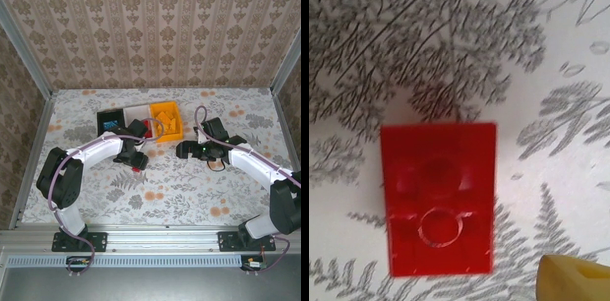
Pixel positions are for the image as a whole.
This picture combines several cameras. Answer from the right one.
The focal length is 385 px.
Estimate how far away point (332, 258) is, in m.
0.142
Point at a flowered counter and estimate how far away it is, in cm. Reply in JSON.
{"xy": [598, 45], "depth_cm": 11.9}
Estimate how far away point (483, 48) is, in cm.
12.0
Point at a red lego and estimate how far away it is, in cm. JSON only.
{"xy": [439, 198], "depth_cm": 10.8}
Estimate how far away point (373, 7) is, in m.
0.117
